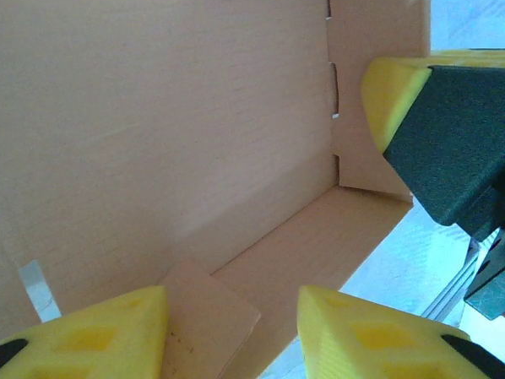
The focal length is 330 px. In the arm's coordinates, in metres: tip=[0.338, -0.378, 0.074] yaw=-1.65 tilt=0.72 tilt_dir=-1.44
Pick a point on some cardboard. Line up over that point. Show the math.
Cardboard: at (203, 306)
Where the gripper would land: (215, 290)
Error right in the image ≈ -0.003 m
Error up in the image ≈ -0.005 m
Image right, in the arm's axes = (cos(yaw), sin(yaw)) = (cos(-1.65), sin(-1.65)) = (-0.079, -0.997)
Image up, in the arm's axes = (-sin(yaw), cos(yaw)) = (0.997, -0.079)
Move = error right × image right + error up × image up = -0.003 × (-0.079, -0.997) + (-0.005) × (0.997, -0.079) = (-0.005, 0.003) m
New position = tip + move = (0.338, -0.378) + (-0.005, 0.003) = (0.333, -0.375) m
Distance to move = √((-0.005)² + 0.003²) = 0.006 m
Lined up to begin with (within 0.02 m)? 0.006 < 0.02, so yes
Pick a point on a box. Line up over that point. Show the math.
Box: at (154, 125)
Where the gripper would land: (215, 290)
Error right in the image ≈ -0.001 m
Error up in the image ≈ 0.046 m
Image right, in the arm's axes = (cos(yaw), sin(yaw)) = (cos(-1.65), sin(-1.65)) = (-0.079, -0.997)
Image up, in the arm's axes = (-sin(yaw), cos(yaw)) = (0.997, -0.079)
Move = error right × image right + error up × image up = -0.001 × (-0.079, -0.997) + 0.046 × (0.997, -0.079) = (0.046, -0.003) m
New position = tip + move = (0.338, -0.378) + (0.046, -0.003) = (0.384, -0.381) m
Distance to move = √(0.046² + (-0.003)²) = 0.046 m
Lined up to begin with (within 0.02 m)? 0.046 ≥ 0.02, so no
